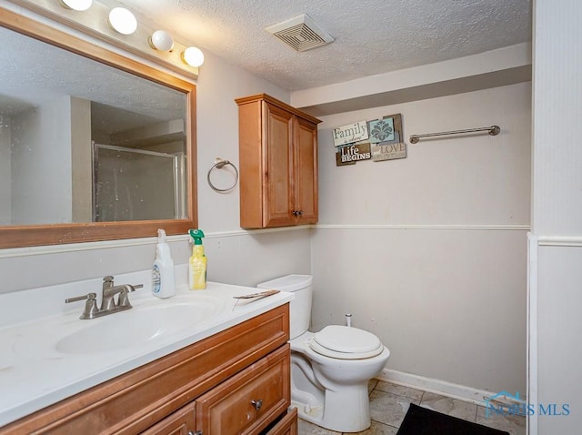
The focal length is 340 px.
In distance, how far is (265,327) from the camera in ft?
4.26

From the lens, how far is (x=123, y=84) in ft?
4.65

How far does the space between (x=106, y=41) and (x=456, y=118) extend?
1.97m

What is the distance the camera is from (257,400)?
1.22m

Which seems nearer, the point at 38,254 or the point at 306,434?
the point at 38,254

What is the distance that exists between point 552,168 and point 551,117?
0.57ft

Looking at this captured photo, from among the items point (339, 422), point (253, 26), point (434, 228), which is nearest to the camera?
point (253, 26)

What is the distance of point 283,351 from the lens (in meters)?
1.38

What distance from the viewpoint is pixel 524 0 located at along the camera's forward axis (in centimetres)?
143

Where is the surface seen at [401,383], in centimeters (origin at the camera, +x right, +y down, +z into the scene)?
(76, 115, 236)

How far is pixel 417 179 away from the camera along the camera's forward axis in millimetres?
2301

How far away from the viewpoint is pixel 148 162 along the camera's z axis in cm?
150

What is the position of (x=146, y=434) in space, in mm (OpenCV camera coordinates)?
(-361, 544, 856)

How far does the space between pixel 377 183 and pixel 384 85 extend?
0.65 metres

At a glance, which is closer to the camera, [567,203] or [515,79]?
[567,203]

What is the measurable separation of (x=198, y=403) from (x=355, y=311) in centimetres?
172

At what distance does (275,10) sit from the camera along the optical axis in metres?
1.46

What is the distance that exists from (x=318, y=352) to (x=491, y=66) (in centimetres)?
182

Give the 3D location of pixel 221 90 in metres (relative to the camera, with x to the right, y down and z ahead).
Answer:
(-0.39, -0.70, 1.89)

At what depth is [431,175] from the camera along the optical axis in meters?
2.26

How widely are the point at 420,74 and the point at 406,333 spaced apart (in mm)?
1689

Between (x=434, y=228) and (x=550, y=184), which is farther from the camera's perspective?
(x=434, y=228)

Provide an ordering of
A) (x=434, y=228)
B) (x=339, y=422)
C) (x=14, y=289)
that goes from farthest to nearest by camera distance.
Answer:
(x=434, y=228)
(x=339, y=422)
(x=14, y=289)
